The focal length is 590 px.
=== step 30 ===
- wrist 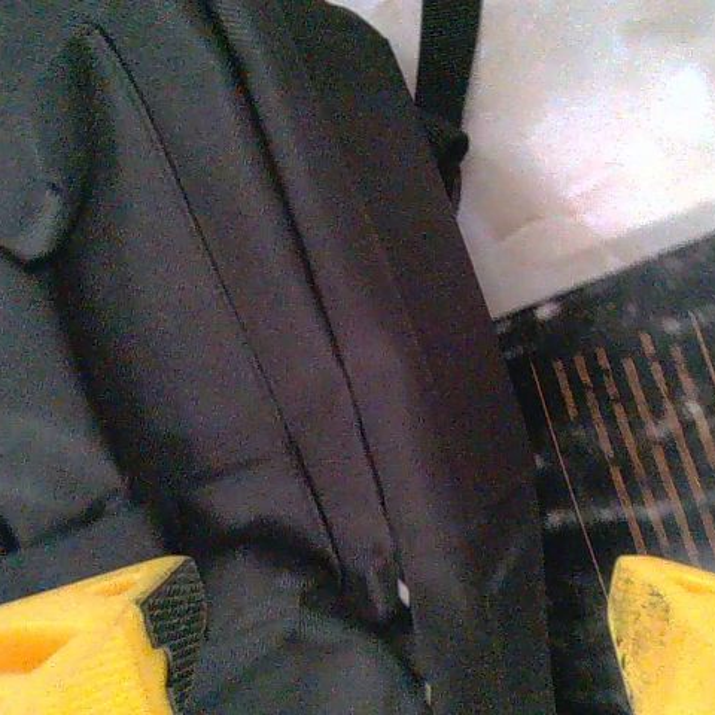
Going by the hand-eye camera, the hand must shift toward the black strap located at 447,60 up.
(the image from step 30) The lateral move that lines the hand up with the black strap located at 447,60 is 0.018 m right.
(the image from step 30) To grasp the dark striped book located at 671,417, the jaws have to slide right.
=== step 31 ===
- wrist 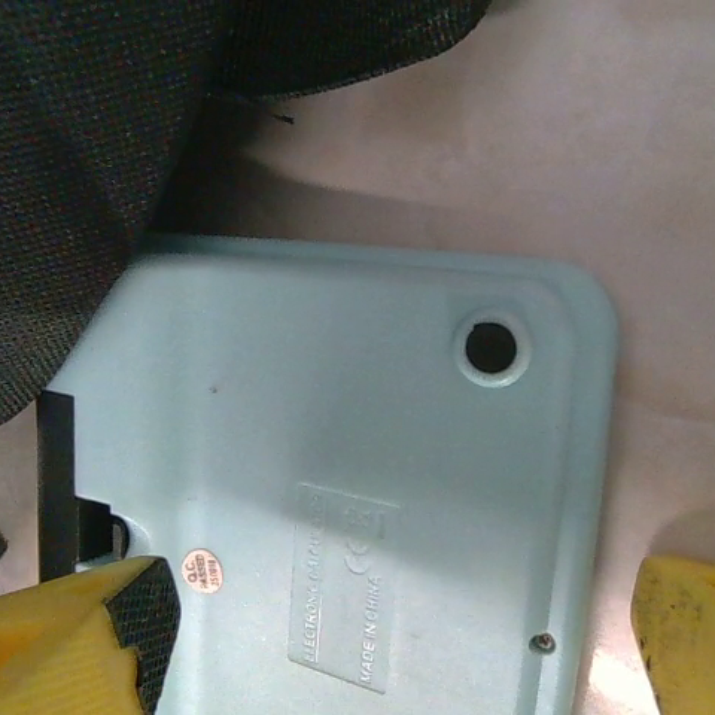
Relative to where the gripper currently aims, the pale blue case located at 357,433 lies 0.008 m left and 0.020 m up.
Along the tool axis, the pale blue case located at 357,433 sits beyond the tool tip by 0.014 m.
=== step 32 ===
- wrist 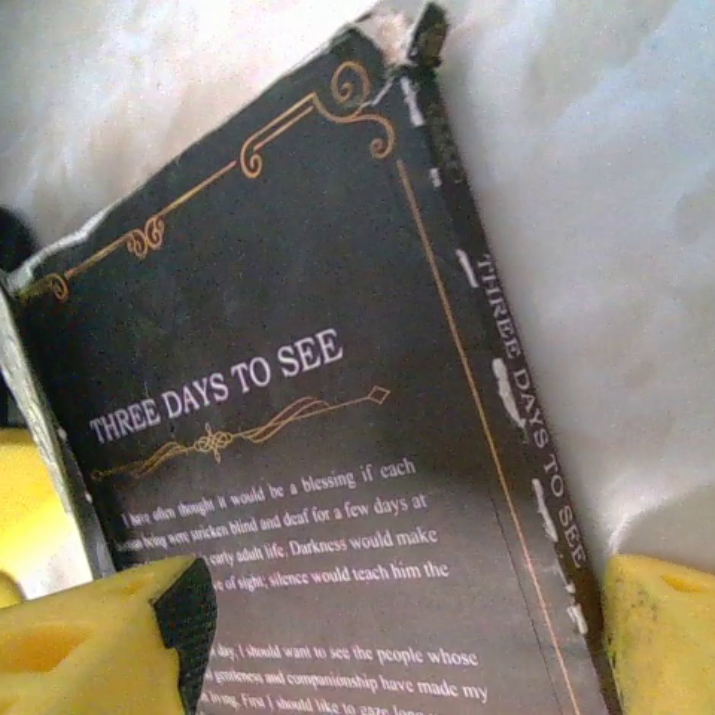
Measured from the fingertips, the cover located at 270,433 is 0.042 m away.
